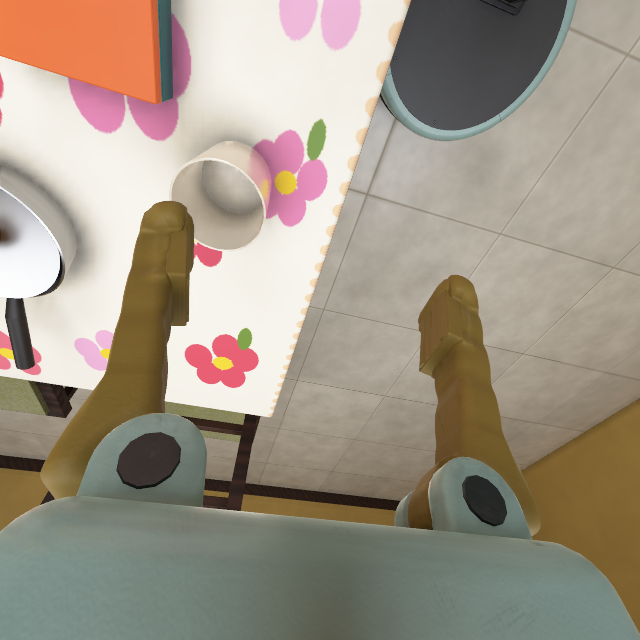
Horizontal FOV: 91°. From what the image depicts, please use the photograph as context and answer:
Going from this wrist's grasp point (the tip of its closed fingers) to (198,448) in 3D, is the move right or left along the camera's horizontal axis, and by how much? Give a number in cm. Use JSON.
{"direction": "left", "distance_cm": 2.1}

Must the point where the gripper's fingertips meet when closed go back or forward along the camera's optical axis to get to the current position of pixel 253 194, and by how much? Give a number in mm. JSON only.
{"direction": "forward", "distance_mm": 236}

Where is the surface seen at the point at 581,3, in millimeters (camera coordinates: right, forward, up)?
(666, 799, 806)

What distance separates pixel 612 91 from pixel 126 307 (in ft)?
4.603

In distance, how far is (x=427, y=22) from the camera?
67.8 centimetres

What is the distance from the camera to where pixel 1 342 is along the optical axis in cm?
54.8

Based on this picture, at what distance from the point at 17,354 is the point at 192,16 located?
1.606ft

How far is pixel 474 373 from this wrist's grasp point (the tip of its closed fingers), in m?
0.072

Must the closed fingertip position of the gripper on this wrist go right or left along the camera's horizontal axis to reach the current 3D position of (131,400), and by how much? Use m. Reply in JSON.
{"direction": "left", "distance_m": 0.036}

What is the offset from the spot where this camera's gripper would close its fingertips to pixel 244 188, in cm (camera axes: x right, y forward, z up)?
(-8.8, 23.1, 13.2)

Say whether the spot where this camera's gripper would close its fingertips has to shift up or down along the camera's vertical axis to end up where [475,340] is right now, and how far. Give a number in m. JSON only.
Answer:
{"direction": "down", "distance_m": 0.029}

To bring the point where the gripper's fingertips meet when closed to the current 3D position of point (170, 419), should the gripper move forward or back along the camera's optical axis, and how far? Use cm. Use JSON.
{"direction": "back", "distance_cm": 7.6}

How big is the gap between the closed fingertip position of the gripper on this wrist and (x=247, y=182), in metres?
0.278

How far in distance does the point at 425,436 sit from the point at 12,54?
2.448 metres

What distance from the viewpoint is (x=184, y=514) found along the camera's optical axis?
0.040 m

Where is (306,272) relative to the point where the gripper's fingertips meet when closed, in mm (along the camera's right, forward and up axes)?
(-19, 317, 47)

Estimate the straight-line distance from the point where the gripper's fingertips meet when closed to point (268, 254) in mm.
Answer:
314

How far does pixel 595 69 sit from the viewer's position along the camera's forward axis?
886 millimetres

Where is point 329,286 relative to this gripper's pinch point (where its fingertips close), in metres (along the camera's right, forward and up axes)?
(0.042, 1.245, 0.126)

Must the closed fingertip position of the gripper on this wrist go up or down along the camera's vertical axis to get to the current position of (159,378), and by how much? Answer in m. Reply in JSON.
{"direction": "down", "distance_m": 0.034}
